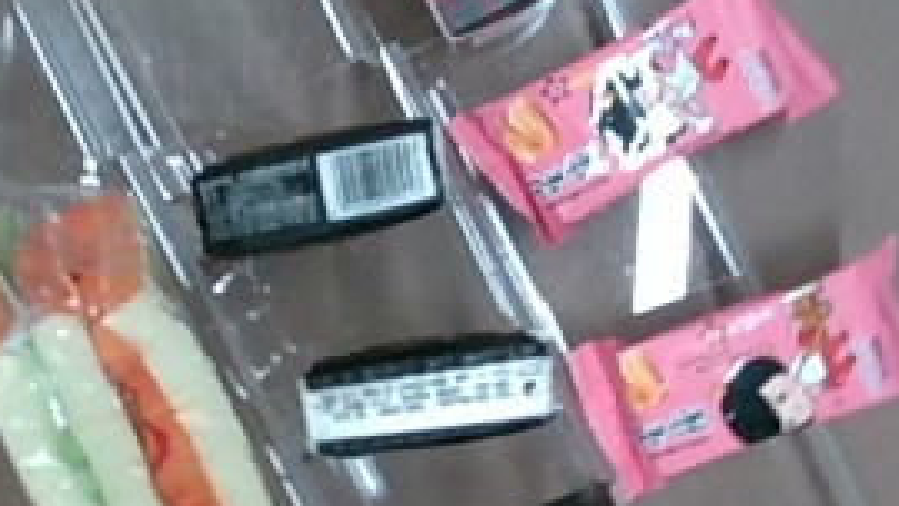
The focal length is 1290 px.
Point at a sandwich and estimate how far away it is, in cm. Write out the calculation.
Location: (131, 447)
Opposite edges: (28, 488), (225, 389)
Size in pixels = √((225 − 28)² + (488 − 389)²) = 220 px
Actual size ≈ 5.0 cm
Distance = focal length × actual size / size in pixels = 1290 × 5.0 / 220 = 29.3 cm
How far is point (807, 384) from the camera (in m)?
0.441
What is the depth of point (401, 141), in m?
0.365
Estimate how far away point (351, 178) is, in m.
0.369
